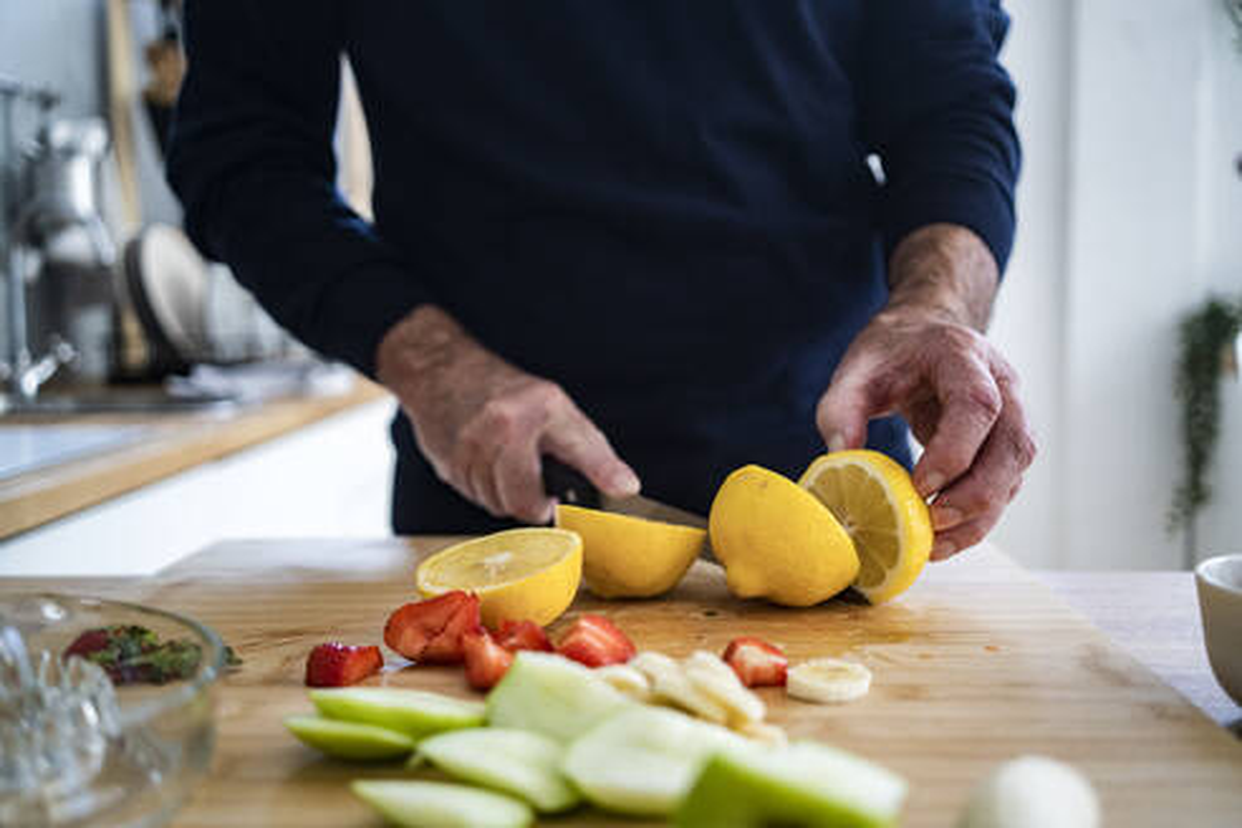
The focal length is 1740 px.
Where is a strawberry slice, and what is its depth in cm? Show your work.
Location: (432, 627)
Edge pixels: (384, 642), (478, 609)
Apparent size = sqrt((478 - 384)**2 + (642 - 609)**2) = 100 px
Physical size ~ 3.9 cm
Depth = focal length * physical size / apparent size = 1740 * 3.9 / 100 = 67.9 cm
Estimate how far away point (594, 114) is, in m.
0.944
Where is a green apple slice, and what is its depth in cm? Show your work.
Location: (644, 758)
Edge pixels: (569, 776), (756, 745)
Apparent size = sqrt((756 - 569)**2 + (776 - 745)**2) = 190 px
Physical size ~ 6.0 cm
Depth = focal length * physical size / apparent size = 1740 * 6.0 / 190 = 54.9 cm
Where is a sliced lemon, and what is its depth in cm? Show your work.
Location: (511, 574)
Edge pixels: (415, 576), (581, 571)
Apparent size = sqrt((581 - 415)**2 + (576 - 571)**2) = 166 px
Physical size ~ 7.0 cm
Depth = focal length * physical size / apparent size = 1740 * 7.0 / 166 = 73.4 cm
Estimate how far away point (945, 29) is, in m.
0.956
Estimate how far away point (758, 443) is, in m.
0.943
